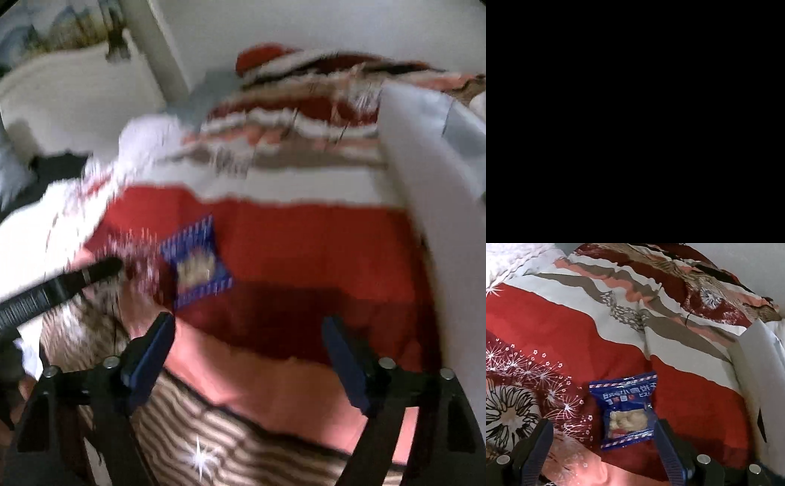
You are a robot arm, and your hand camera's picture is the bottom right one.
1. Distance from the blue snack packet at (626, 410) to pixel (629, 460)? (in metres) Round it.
Estimated: 0.06 m.
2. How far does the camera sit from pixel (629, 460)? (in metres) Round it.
Maybe 0.20 m.
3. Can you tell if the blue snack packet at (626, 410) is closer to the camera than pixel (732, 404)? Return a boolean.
true
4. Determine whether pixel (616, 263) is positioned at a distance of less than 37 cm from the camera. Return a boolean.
false
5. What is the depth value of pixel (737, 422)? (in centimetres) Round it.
Its depth is about 27 cm.
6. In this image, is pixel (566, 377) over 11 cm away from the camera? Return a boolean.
true
